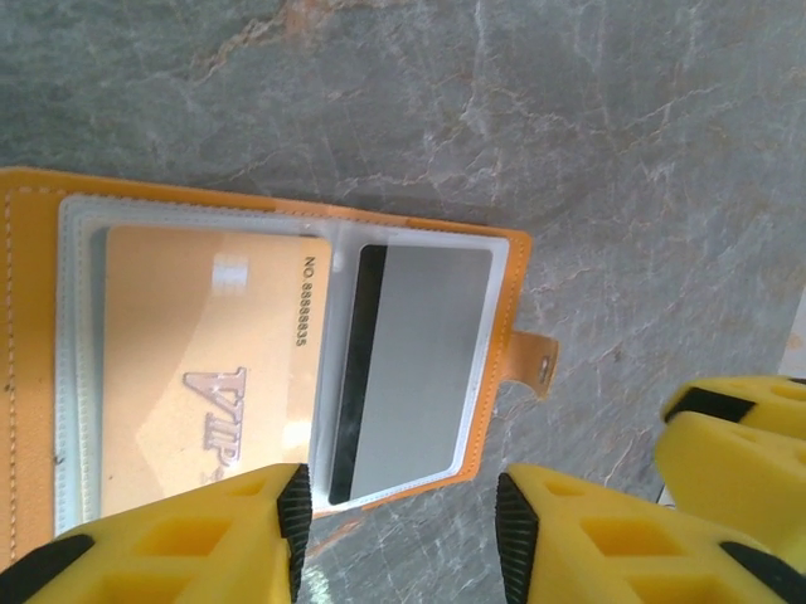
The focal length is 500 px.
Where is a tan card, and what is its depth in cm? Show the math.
Pixel: (217, 311)
Opposite edges: (103, 369), (316, 374)
Span in pixels = √((316 - 103)² + (374 - 369)²) = 213 px
True span ≈ 5.4 cm
Distance = focal length · true span / span in pixels = 500 · 5.4 / 213 = 12.7 cm
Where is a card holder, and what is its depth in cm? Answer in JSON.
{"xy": [54, 364], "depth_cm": 10.6}
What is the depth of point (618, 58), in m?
0.209
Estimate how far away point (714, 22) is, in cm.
24.9
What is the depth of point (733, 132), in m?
0.297
